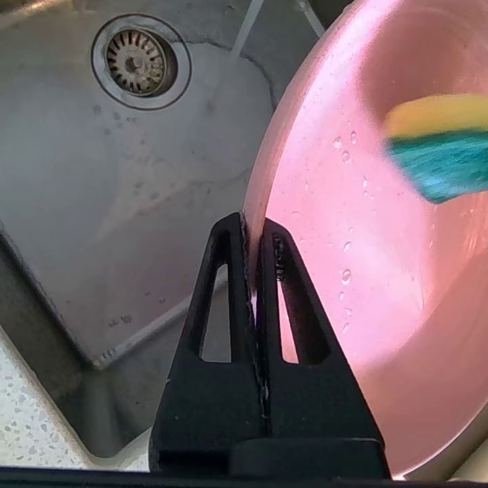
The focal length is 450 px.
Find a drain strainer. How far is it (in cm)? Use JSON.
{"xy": [141, 65], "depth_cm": 53.6}
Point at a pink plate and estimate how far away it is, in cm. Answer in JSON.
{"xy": [431, 273], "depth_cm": 21.0}
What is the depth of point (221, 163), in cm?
54.7
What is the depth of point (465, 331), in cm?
21.4
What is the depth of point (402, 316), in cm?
20.4
